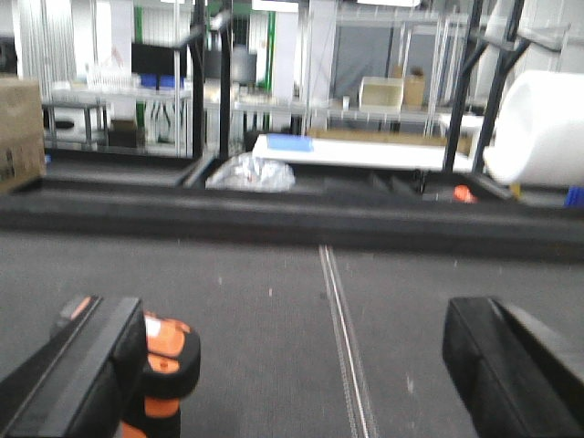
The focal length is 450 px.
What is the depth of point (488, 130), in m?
1.974
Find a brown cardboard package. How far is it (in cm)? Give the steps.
Position in the image: (21, 111)
Endpoints: (22, 80), (22, 184)
Size in pixels = 184 - 80 = 104 px
Actual size: about 24.9 cm
Distance from the camera = focal length * actual size / size in pixels = 450 * 24.9 / 104 = 107.7 cm
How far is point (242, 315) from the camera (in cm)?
69.5
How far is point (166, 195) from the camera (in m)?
1.178
